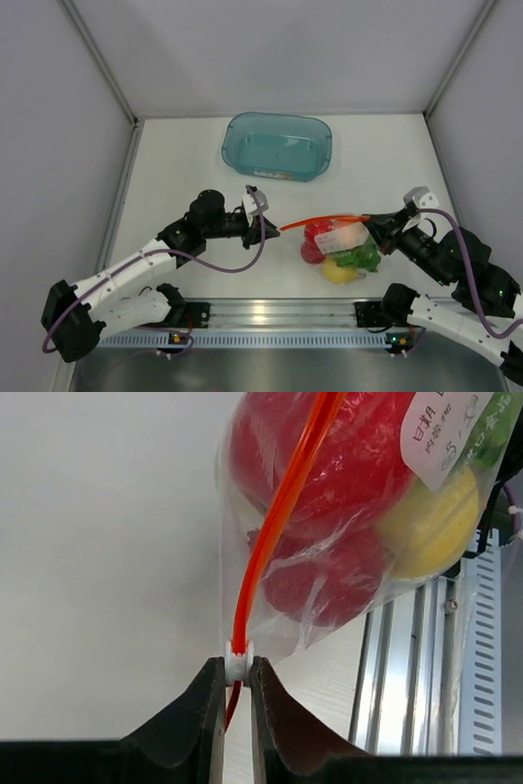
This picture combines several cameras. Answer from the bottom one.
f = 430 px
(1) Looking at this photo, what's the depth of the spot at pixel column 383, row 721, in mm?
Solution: 354 mm.
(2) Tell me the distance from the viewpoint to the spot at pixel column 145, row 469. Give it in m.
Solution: 0.413 m.
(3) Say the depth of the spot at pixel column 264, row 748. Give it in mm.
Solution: 78 mm.
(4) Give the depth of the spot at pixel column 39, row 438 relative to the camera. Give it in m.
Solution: 0.400 m.
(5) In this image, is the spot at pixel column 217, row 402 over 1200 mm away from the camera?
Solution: No.
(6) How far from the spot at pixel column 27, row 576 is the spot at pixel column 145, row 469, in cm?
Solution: 15.0 cm.
